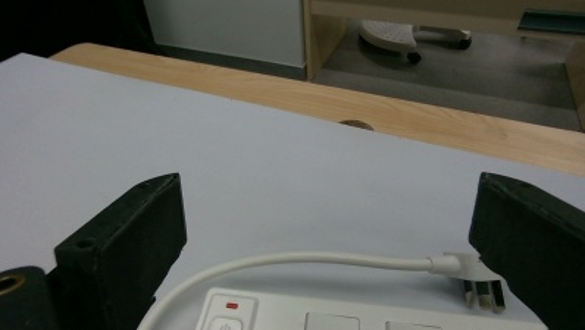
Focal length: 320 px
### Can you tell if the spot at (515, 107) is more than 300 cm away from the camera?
no

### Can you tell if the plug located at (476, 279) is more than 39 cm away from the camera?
no

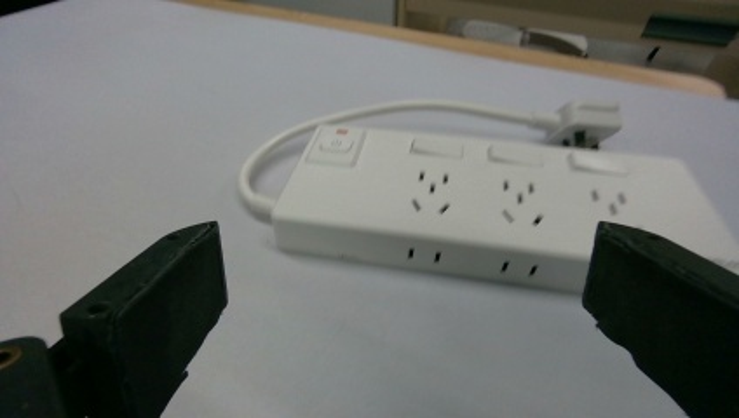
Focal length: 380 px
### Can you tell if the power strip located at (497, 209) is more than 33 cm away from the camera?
no

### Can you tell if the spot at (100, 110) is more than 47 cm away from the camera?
no

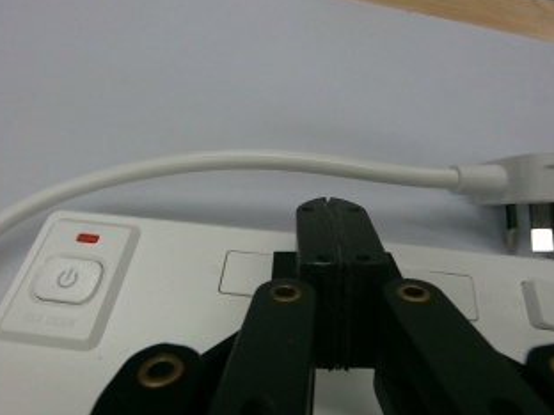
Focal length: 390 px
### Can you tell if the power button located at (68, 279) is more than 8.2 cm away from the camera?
yes

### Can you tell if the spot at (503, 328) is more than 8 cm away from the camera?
yes

